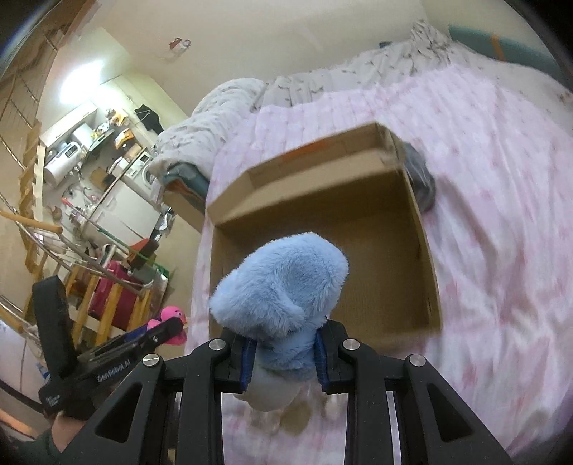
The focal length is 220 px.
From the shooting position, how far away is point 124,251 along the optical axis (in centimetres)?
200.8

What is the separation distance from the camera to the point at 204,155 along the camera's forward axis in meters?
0.611

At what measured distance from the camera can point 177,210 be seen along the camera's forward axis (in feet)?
3.371

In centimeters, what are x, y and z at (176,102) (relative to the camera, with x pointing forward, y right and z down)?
(138.7, -91.1, -122.7)

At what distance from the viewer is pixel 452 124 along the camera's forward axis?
35.0 cm

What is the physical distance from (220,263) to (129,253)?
1629 millimetres

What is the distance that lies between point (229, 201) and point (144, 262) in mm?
1573

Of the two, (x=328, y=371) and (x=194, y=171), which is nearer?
(x=328, y=371)

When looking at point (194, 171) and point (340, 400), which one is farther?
point (194, 171)

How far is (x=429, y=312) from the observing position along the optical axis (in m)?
0.208

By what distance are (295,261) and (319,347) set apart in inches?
1.45

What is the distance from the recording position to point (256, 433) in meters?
0.233

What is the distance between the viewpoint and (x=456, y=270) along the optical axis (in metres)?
0.236

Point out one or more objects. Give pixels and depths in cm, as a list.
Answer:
- plush (283, 286): 8.5 cm

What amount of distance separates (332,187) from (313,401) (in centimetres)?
27.7

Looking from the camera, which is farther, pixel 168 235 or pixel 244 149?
pixel 168 235

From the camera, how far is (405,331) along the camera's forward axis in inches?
9.16

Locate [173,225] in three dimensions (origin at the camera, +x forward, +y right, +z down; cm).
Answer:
(219.1, -121.4, -25.0)
